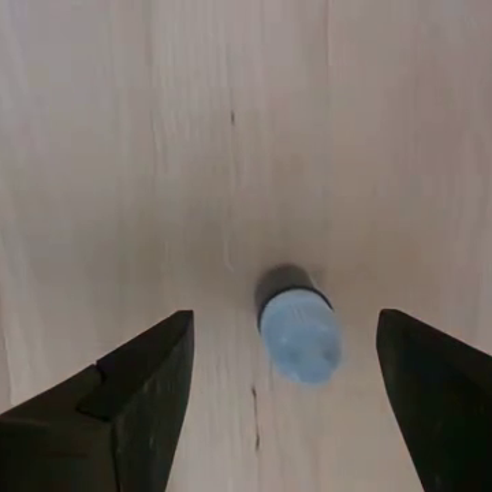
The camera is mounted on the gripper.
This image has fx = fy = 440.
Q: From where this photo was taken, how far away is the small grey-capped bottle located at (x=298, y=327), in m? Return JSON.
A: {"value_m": 0.095}
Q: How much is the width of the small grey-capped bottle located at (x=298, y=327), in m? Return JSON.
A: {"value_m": 0.017}
